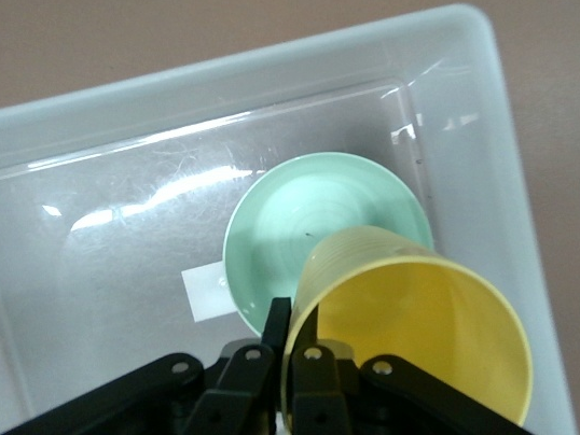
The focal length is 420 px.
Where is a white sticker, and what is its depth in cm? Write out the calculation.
Location: (207, 292)
Edge pixels: (201, 266), (215, 316)
Apparent size = √((215 − 201)² + (316 − 266)²) = 52 px
True size ≈ 3.5 cm
Distance from the camera = focal length × true size ÷ apparent size = 420 × 3.5 ÷ 52 = 28.3 cm
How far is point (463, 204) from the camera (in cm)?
25.3
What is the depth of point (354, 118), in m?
0.283
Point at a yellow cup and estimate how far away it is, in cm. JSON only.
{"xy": [423, 333], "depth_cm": 19.7}
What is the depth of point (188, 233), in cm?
27.8
